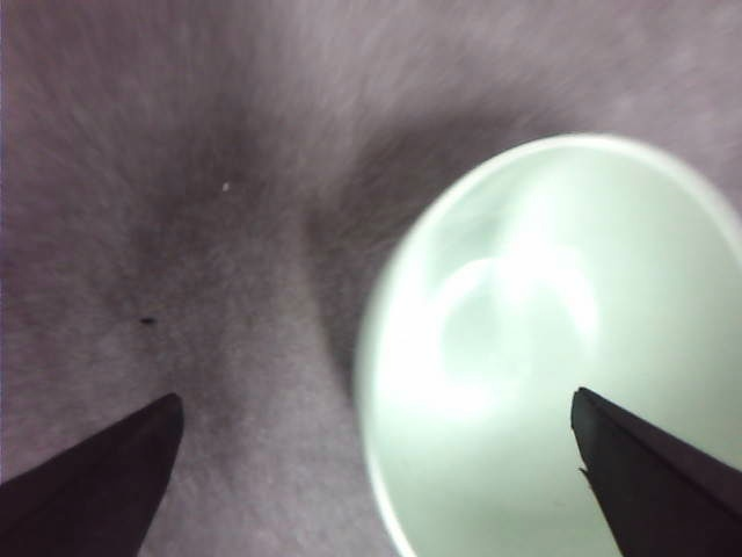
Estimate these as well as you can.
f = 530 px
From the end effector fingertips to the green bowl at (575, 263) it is 0.108 metres.
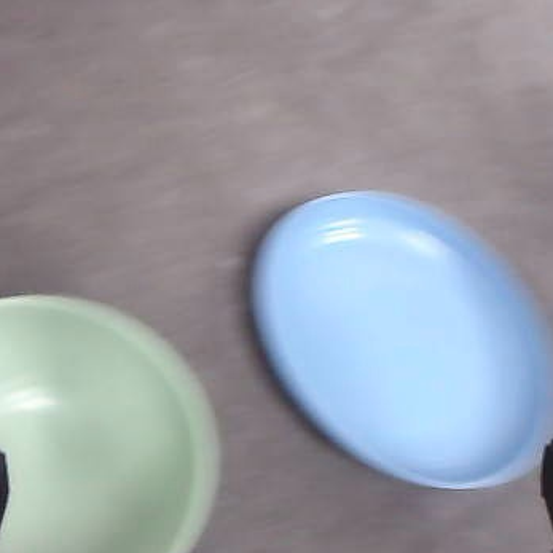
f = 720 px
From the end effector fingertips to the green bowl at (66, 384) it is 0.251 metres.
